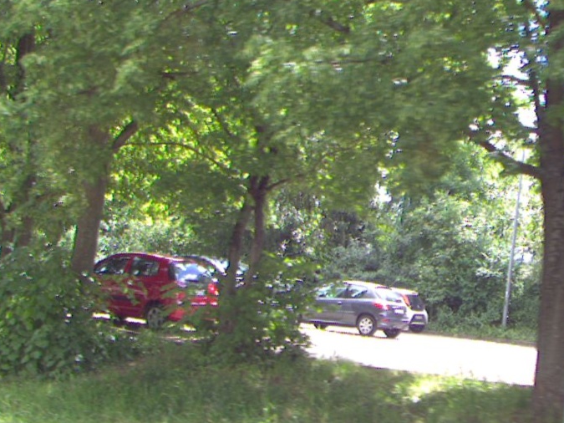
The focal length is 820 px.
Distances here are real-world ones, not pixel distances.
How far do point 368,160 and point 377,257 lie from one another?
24.6 meters

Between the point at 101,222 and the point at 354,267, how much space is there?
1942cm

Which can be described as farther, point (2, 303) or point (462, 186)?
point (462, 186)

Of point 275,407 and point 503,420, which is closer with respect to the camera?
point 503,420

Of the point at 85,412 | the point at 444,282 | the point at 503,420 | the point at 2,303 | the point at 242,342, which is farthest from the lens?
the point at 444,282

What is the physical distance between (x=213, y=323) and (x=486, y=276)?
18502 millimetres

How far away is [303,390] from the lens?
34.3 ft

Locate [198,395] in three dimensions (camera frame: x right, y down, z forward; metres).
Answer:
(-1.04, 2.20, 10.18)

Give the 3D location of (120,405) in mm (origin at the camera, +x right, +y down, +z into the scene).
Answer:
(-1910, 2220, 9813)

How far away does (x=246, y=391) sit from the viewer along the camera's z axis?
414 inches

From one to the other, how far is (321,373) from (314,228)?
28.0 metres

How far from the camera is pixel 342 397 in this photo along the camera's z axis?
32.4 ft

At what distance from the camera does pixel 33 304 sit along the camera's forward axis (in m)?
12.5

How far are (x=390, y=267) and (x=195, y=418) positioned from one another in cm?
2339

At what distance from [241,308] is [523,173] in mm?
4498

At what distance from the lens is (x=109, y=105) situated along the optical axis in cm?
788

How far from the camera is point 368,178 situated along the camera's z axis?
8035 millimetres

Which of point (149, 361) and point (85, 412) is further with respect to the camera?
point (149, 361)

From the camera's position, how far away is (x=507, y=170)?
324 inches

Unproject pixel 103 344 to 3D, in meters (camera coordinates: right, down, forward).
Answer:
(-2.73, 1.98, 12.83)

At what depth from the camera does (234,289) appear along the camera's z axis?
1217cm

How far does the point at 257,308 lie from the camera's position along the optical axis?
11639mm

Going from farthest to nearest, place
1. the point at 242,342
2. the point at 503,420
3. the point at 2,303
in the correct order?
1. the point at 2,303
2. the point at 242,342
3. the point at 503,420
